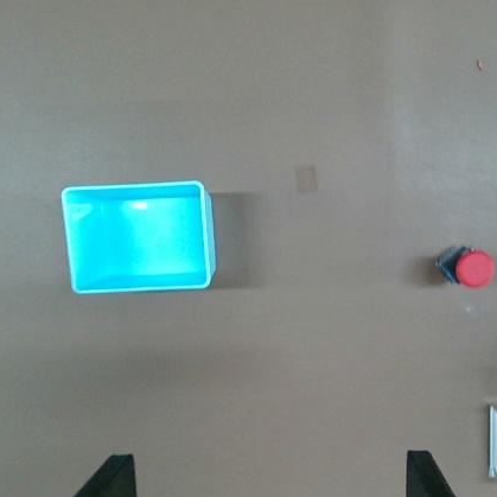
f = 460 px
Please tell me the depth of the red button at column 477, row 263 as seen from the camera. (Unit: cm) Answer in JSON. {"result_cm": 46.2}
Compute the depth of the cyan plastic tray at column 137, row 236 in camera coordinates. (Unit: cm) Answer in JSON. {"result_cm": 53.5}
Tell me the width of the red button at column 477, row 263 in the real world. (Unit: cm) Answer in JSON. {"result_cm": 3.8}
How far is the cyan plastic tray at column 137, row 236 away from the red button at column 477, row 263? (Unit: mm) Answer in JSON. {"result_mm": 378}
